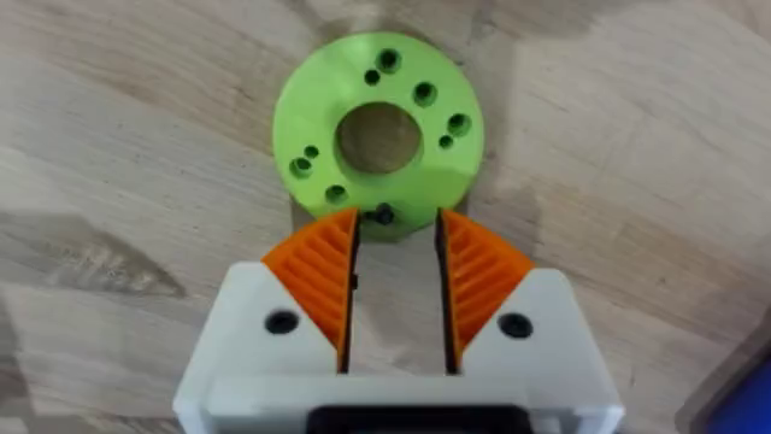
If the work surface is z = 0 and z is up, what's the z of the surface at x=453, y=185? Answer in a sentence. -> It's 3.2 centimetres up.
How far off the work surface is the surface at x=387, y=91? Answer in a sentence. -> It's 3.3 centimetres up.
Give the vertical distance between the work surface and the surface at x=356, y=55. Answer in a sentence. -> Its height is 3.5 centimetres.
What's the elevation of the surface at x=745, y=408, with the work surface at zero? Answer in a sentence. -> It's 2.3 centimetres up.
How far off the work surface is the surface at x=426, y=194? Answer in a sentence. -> Its height is 3.3 centimetres.
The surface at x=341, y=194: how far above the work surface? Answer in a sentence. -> Its height is 2.9 centimetres.
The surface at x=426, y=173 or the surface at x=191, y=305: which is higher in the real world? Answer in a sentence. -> It's the surface at x=426, y=173.
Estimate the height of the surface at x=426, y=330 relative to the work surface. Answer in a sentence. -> It's 0.0 centimetres up.
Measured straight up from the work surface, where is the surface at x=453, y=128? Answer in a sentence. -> It's 2.4 centimetres up.
